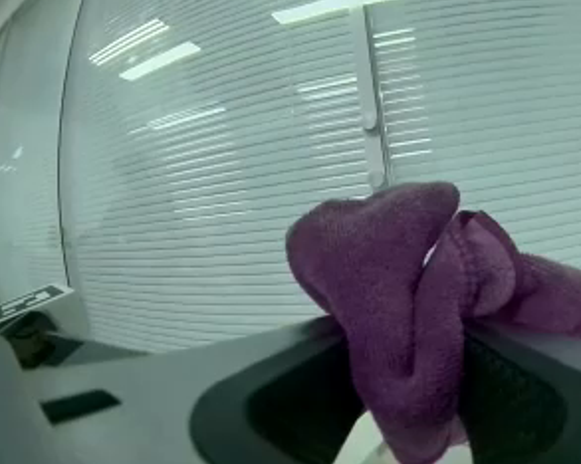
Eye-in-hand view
Operator: How much farther into the scene does pixel (153,74) lie than pixel (453,332)? Round it.
Robot: 69 cm
Operator: Estimate the true distance between pixel (175,129) and the bunched purple cloth seen at (385,258). Round it.
Robot: 77 cm
Operator: Which is closest to the camera between pixel (175,129) and the bunched purple cloth seen at (385,258)?
Robot: the bunched purple cloth seen at (385,258)
Operator: Tell me the distance from the viewpoint to pixel (558,363). Round it.
Robot: 5 cm
Operator: Distance of pixel (443,260) relative to pixel (395,344)? Round it.
Robot: 3 cm
Operator: How far apart are pixel (304,92) and pixel (558,363) in real space, point to point? Round it.
Robot: 62 cm
Operator: Depth of pixel (395,344) from the viewer? Round it.
Robot: 9 cm
